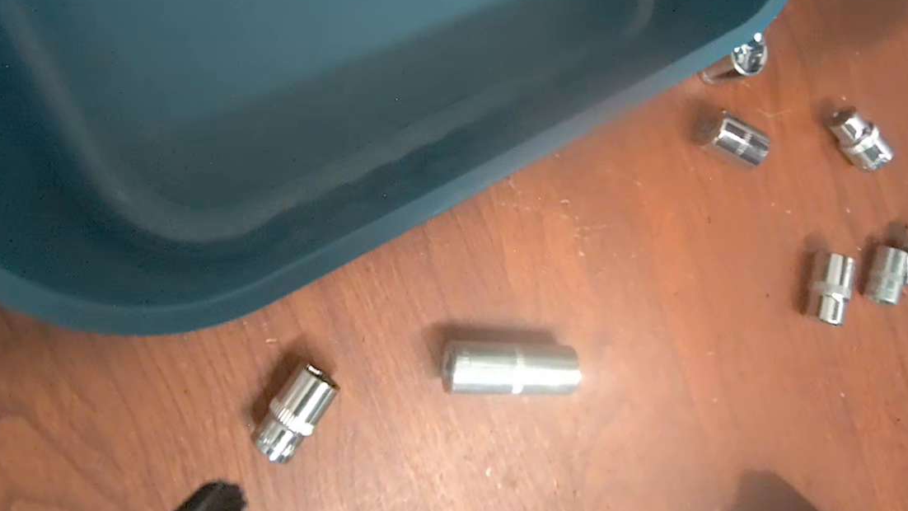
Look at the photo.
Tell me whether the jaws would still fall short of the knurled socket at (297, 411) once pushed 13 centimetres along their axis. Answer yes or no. no
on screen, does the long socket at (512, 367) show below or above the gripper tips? above
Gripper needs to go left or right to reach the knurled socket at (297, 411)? left
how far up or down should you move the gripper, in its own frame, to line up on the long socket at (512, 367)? 5.4 centimetres down
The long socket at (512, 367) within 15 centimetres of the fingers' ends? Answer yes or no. yes
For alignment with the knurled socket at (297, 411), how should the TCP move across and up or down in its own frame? 6.1 centimetres left, 4.8 centimetres down
